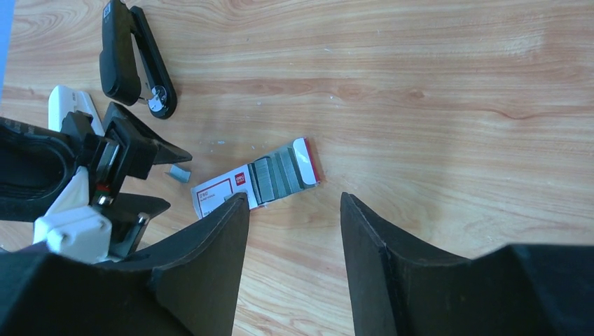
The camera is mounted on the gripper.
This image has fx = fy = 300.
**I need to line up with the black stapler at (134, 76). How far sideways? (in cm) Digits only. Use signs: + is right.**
-14.8

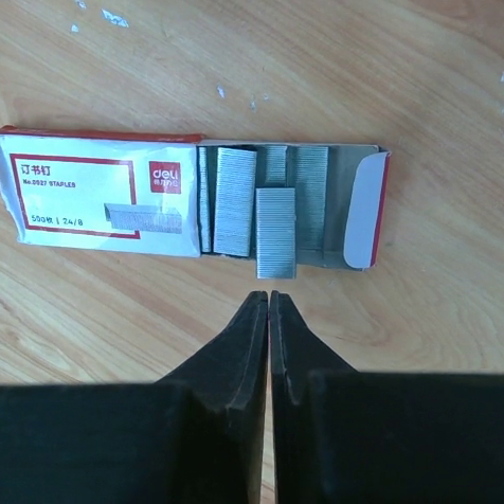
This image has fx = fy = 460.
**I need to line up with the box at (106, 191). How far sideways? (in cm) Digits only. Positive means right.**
-4.6

